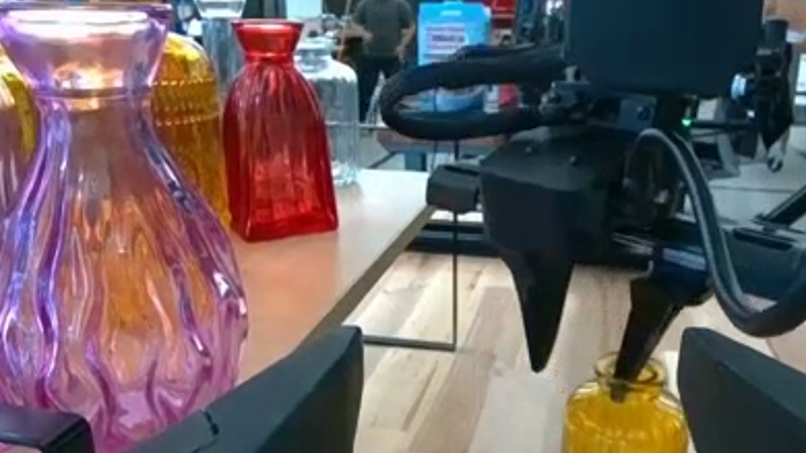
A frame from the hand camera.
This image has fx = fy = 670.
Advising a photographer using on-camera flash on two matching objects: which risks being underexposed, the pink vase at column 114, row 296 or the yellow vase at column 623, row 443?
the yellow vase
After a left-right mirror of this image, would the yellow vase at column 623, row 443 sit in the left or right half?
left
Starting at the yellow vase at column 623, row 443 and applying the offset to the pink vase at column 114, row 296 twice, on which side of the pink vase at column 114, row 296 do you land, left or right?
left
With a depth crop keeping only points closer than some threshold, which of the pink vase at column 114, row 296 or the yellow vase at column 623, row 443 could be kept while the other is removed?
the pink vase
